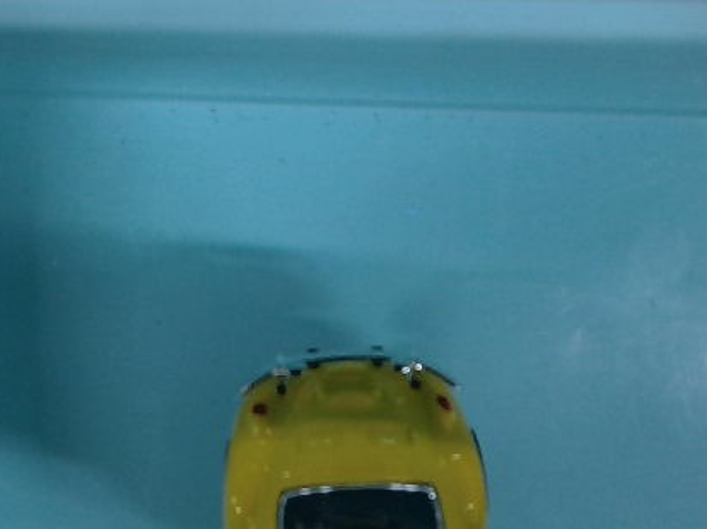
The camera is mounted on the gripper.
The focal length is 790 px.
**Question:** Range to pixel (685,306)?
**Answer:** 178 millimetres

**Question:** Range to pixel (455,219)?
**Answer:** 176 millimetres

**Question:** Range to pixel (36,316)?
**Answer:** 184 millimetres

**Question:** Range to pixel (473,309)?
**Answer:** 180 millimetres

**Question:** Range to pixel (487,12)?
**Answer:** 100 millimetres

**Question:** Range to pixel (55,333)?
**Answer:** 185 millimetres

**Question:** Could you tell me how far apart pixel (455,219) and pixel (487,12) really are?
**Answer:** 80 millimetres

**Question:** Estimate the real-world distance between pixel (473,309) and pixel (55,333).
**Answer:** 98 millimetres

